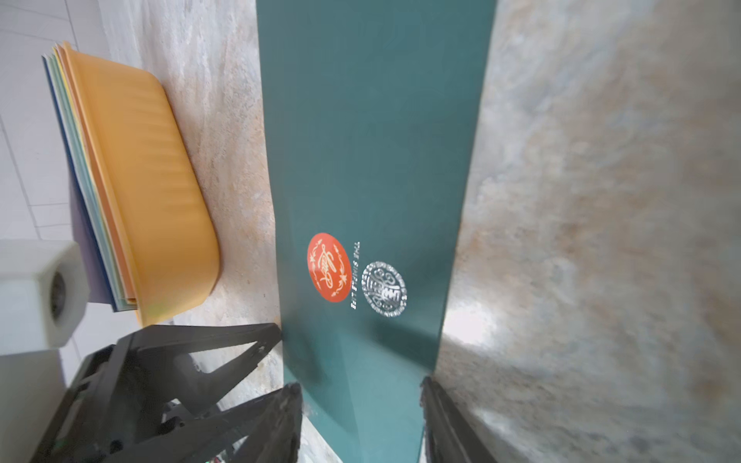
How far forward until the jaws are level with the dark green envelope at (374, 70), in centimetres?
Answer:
About 3.8 centimetres.
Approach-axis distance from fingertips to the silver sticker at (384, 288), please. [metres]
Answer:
0.022 metres.
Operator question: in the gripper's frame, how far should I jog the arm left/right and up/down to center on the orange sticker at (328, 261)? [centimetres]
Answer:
Shift 1.6 centimetres left and 2.4 centimetres up.
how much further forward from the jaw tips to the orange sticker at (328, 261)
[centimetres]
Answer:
Looks like 4.7 centimetres.
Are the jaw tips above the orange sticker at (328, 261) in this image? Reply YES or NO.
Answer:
NO.
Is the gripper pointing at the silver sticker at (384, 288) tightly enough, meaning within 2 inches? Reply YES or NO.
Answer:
YES.
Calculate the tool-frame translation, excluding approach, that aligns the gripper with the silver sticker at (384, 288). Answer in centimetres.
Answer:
Shift 0.9 centimetres right and 2.7 centimetres up.
